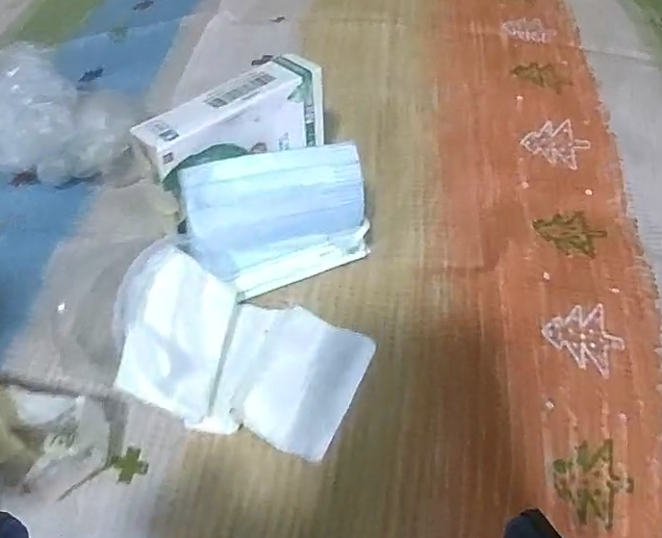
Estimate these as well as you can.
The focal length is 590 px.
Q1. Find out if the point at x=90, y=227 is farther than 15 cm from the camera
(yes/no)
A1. yes

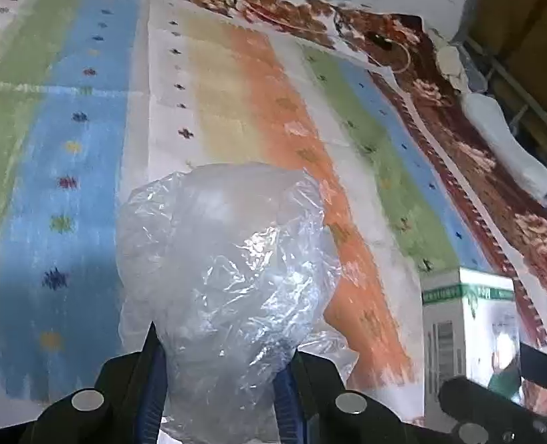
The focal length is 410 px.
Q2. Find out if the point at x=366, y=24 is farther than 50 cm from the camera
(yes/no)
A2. yes

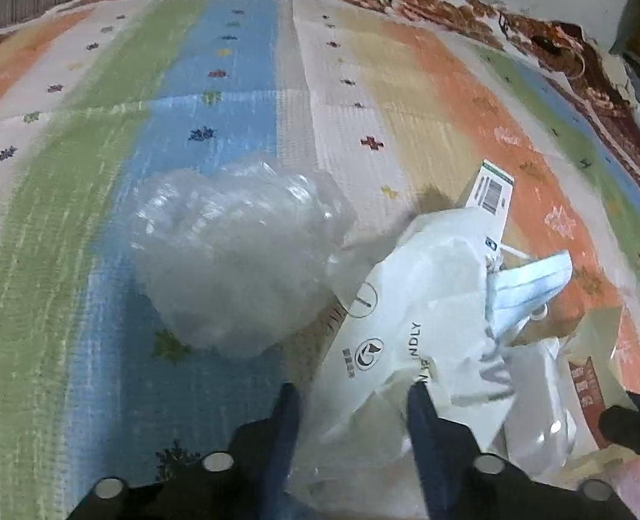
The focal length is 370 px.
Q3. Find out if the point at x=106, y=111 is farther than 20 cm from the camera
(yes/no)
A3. yes

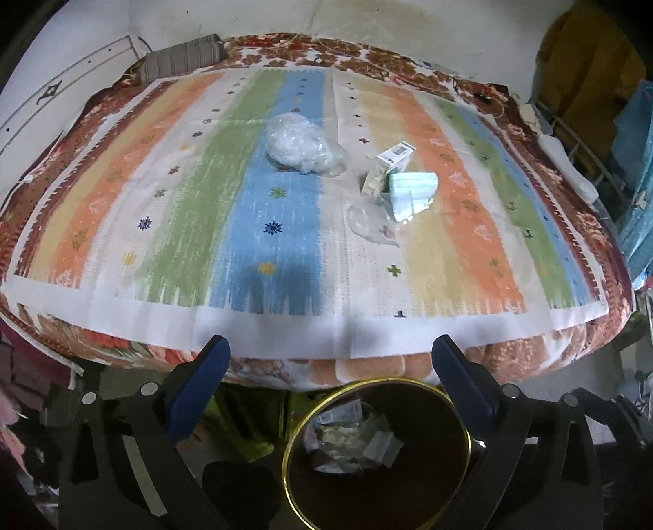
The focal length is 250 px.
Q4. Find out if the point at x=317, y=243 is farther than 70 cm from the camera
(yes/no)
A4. no

